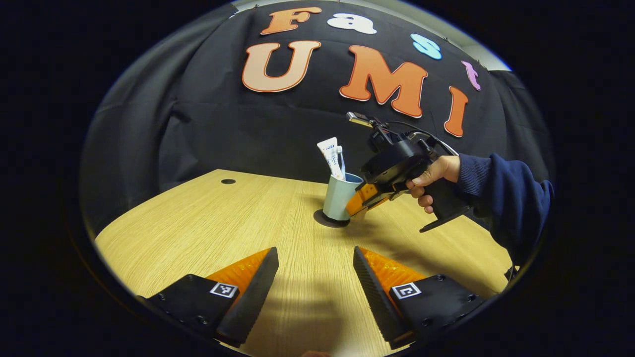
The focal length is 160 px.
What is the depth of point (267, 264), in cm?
11.1
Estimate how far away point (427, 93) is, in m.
0.496
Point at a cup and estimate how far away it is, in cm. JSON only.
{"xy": [338, 199], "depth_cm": 34.8}
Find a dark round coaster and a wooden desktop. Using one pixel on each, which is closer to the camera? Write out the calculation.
Dark round coaster: at (322, 221), depth ~ 37.8 cm
Wooden desktop: at (199, 222), depth ~ 25.7 cm
Depths: 25.7 < 37.8
Closer to the camera: wooden desktop
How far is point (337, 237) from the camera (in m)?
0.318
